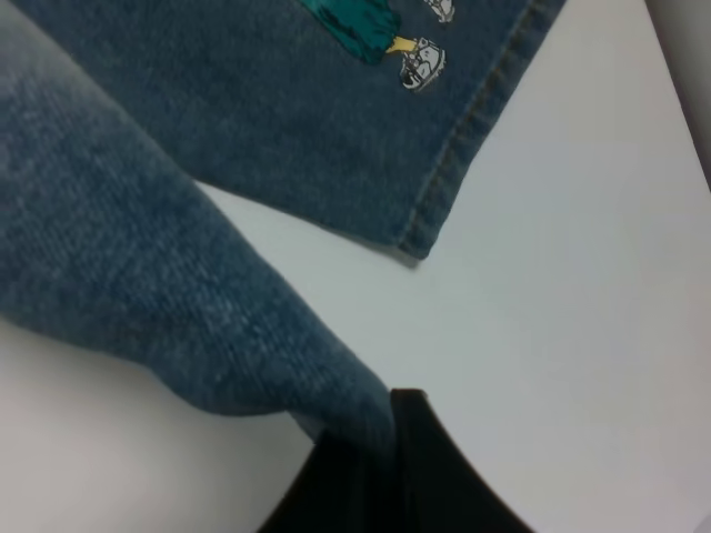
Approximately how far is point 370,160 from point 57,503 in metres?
0.196

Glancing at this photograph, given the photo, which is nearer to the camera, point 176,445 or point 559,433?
point 176,445

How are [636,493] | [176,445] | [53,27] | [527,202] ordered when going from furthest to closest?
1. [636,493]
2. [527,202]
3. [176,445]
4. [53,27]

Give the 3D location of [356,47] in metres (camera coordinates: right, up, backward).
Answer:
(-0.001, 0.096, -0.294)

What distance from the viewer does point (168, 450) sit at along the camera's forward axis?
298 millimetres

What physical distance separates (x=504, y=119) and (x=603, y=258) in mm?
111

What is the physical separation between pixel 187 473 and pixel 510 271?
0.631 ft

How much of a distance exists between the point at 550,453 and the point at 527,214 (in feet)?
0.496

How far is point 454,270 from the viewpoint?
34.8cm

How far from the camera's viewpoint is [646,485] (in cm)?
46.2

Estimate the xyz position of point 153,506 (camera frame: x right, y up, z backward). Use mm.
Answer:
(-90, -105, -301)

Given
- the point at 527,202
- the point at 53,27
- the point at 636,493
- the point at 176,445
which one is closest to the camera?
the point at 53,27

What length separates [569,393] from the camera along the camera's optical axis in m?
0.407

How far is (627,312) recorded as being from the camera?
41.5 centimetres

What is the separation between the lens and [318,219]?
303 millimetres

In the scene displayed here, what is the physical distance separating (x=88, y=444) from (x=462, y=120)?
22.0 centimetres

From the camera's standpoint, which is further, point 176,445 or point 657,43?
point 657,43

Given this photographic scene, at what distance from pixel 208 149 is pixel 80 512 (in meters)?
0.160

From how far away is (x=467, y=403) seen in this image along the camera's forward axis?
372 millimetres

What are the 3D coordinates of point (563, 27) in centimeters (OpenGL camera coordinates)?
(10.4, 12.3, -34.7)

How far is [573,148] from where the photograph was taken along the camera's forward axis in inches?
14.44

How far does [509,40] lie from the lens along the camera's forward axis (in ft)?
1.083
